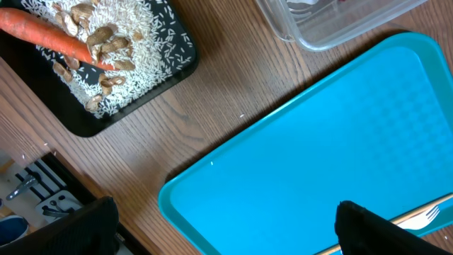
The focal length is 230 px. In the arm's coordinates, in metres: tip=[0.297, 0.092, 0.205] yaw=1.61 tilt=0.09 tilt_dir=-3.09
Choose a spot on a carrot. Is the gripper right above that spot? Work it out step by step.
Carrot: at (19, 23)
Where the gripper would land: (227, 95)
Offset right in the picture ≈ -0.224 m
Offset up in the picture ≈ 0.082 m
Picture right, in the arm's axes = (cos(yaw), sin(yaw)) = (cos(1.61), sin(1.61)) = (-0.039, 0.999)
Picture up, in the arm's axes = (-sin(yaw), cos(yaw)) = (-0.999, -0.039)
Move = offset right × picture right + offset up × picture up = -0.224 × (-0.039, 0.999) + 0.082 × (-0.999, -0.039) = (-0.073, -0.227) m
New position = tip + move = (0.297, 0.092) + (-0.073, -0.227) = (0.224, -0.135) m
Length of the move = √((-0.073)² + (-0.227)²) = 0.238 m
Lined up (within 0.02 m)? 0.238 ≥ 0.02, so no
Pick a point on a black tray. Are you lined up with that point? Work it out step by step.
Black tray: at (19, 53)
Where the gripper would land: (227, 95)
Offset right in the picture ≈ -0.250 m
Offset up in the picture ≈ 0.051 m
Picture right, in the arm's axes = (cos(yaw), sin(yaw)) = (cos(1.61), sin(1.61)) = (-0.039, 0.999)
Picture up, in the arm's axes = (-sin(yaw), cos(yaw)) = (-0.999, -0.039)
Move = offset right × picture right + offset up × picture up = -0.250 × (-0.039, 0.999) + 0.051 × (-0.999, -0.039) = (-0.041, -0.252) m
New position = tip + move = (0.297, 0.092) + (-0.041, -0.252) = (0.256, -0.160) m
Length of the move = √((-0.041)² + (-0.252)²) = 0.255 m
Lined up (within 0.02 m)? 0.255 ≥ 0.02, so no
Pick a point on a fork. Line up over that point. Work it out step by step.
Fork: at (420, 220)
Where the gripper would land: (227, 95)
Offset right in the picture ≈ 0.299 m
Offset up in the picture ≈ -0.189 m
Picture right, in the arm's axes = (cos(yaw), sin(yaw)) = (cos(1.61), sin(1.61)) = (-0.039, 0.999)
Picture up, in the arm's axes = (-sin(yaw), cos(yaw)) = (-0.999, -0.039)
Move = offset right × picture right + offset up × picture up = 0.299 × (-0.039, 0.999) + (-0.189) × (-0.999, -0.039) = (0.177, 0.306) m
New position = tip + move = (0.297, 0.092) + (0.177, 0.306) = (0.474, 0.398) m
Length of the move = √(0.177² + 0.306²) = 0.354 m
Already lined up (within 0.02 m)? 0.354 ≥ 0.02, so no
